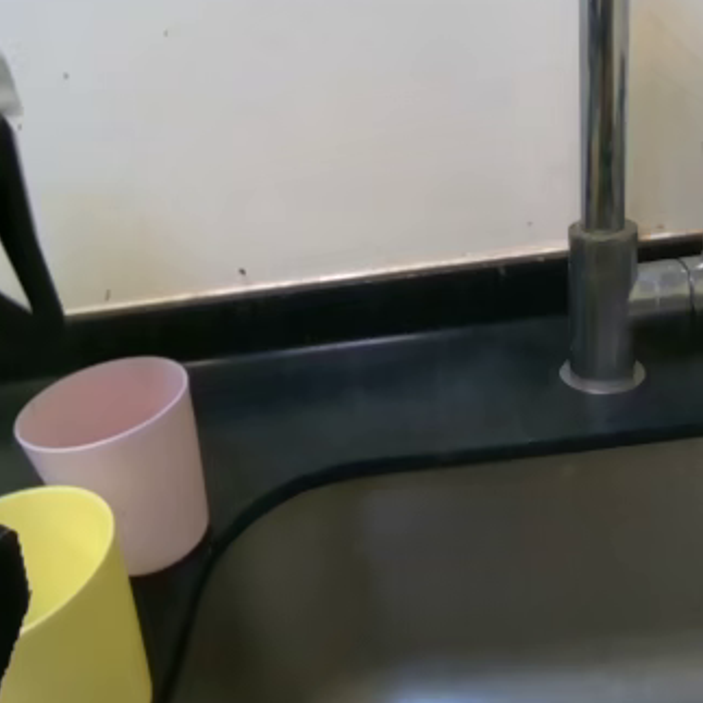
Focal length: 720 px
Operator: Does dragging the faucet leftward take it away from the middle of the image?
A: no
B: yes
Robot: A
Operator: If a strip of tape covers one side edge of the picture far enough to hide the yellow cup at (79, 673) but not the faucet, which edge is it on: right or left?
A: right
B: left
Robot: B
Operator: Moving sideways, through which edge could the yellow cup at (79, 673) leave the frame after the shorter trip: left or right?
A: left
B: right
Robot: A
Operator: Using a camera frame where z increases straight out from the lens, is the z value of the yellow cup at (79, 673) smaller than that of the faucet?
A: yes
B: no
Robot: A
